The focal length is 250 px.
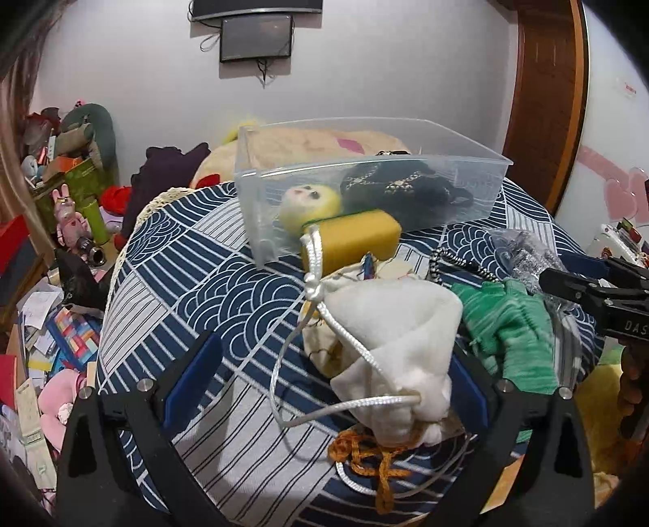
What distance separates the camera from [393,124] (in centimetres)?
28.9

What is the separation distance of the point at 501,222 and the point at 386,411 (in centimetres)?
25.6

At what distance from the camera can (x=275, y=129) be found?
10.09 inches

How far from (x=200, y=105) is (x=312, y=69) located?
2.256ft

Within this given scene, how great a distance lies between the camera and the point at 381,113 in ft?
4.696

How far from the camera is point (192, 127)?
118.5 cm

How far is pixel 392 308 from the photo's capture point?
0.289ft

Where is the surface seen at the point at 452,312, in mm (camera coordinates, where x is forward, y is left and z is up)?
(86, -49, -19)

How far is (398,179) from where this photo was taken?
6.61 inches

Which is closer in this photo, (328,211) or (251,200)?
(251,200)

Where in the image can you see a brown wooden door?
(545,97)

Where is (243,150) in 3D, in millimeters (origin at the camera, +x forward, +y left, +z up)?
(177, 65, 89)

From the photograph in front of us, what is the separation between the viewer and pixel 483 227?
0.716 ft

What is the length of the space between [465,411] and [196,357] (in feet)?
0.325

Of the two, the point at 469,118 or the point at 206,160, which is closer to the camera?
the point at 206,160

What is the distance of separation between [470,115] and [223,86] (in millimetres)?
1845

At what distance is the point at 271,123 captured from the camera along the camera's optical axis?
132.0 centimetres

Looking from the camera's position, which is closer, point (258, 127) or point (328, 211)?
point (328, 211)
